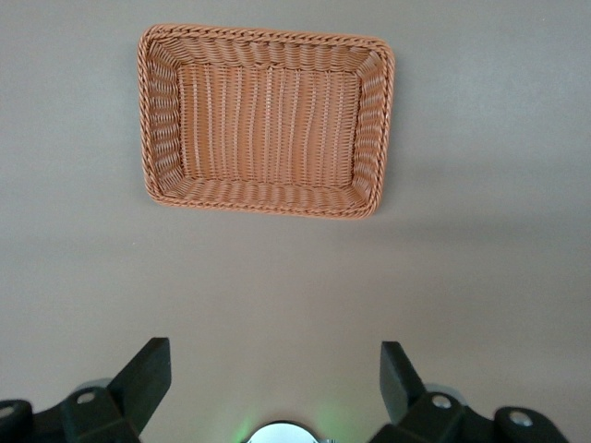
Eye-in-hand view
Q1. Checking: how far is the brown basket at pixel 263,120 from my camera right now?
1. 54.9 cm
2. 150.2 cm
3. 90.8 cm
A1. 1

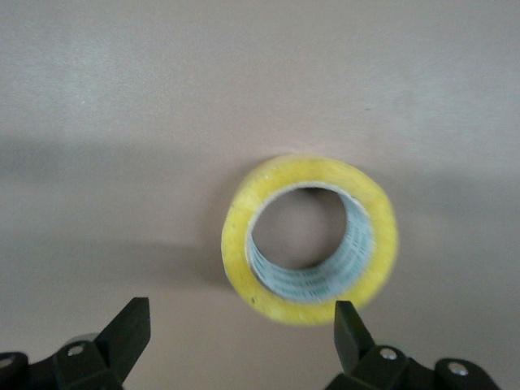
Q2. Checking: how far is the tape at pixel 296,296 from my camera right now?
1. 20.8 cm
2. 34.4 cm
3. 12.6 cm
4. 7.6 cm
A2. 1

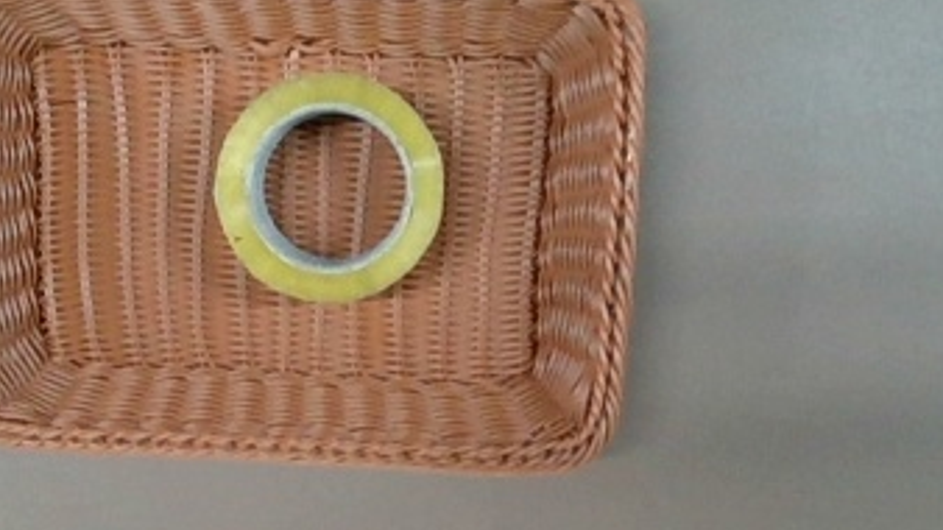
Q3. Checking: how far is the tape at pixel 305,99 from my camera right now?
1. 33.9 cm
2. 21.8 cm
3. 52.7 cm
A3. 3

